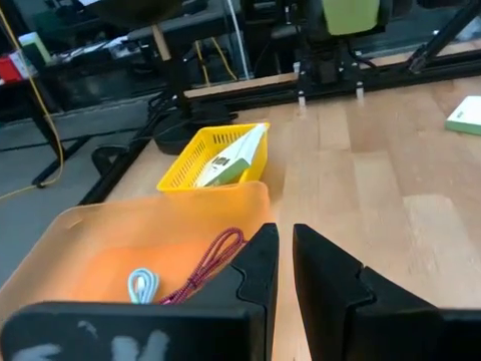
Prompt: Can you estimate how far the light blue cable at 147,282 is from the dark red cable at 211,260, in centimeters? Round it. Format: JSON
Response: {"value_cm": 7}

